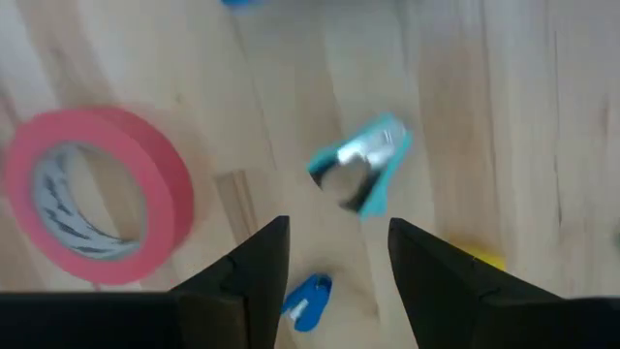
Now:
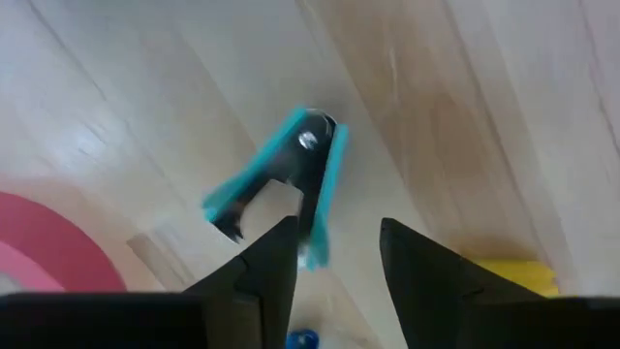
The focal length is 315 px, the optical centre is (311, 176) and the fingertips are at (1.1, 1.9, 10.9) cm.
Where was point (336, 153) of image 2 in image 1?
[403, 148]
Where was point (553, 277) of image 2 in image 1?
[505, 262]
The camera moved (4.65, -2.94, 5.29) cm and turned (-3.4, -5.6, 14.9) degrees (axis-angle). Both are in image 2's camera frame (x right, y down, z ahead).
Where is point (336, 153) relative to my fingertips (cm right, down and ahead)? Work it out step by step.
In image 1: (403, 148)
Lens distortion: small
With the camera's turn undone = (403, 148) rotated by (3.4, 5.6, -14.9) degrees = (425, 100)
Parallax in x = 425 − 336 = 89 px
Pixels from centre = 425 − 311 = 114 px
Depth = (focal length × move right − pixels from centre × move ahead) / parallax = (315 × 4.65 − 114 × 5.29) / 89 = (1464.75 − 603.06) / 89 = 861.69 / 89 = 9.7 cm
Right of the camera = (x − centre x) × depth / focal length = (336 − 311) × 9.7 / 315 = 0.8 cm
Down from the camera = (y − centre y) × depth / focal length = (153 − 176) × 9.7 / 315 = -0.7 cm
Offset = (right, down, depth) − fingertips = (0.8, -0.7, 9.7) − (1.1, 1.9, 10.9) = (-0.3, -2.6, -1.2) cm
Is that point where the fingertips would close? no
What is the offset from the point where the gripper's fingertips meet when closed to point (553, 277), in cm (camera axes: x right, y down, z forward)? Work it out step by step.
In image 1: (505, 262)
Lens distortion: small
With the camera's turn undone = (505, 262) rotated by (3.4, 5.6, -14.9) degrees = (562, 188)
Parallax in y = 188 − 277 = -89 px
Pixels from centre = 188 − 176 = 12 px
Depth = (focal length × move down − pixels from centre × move ahead) / parallax = (315 × (-2.94) − 12 × 5.29) / (-89) = (-926.1 − 63.48) / (-89) = -989.58 / (-89) = 11.1 cm
Right of the camera = (x − centre x) × depth / focal length = (553 − 311) × 11.1 / 315 = 8.5 cm
Down from the camera = (y − centre y) × depth / focal length = (277 − 176) × 11.1 / 315 = 3.6 cm
Offset = (right, down, depth) − fingertips = (8.5, 3.6, 11.1) − (1.1, 1.9, 10.9) = (7.4, 1.7, 0.2) cm
Is that point where the fingertips would close? no
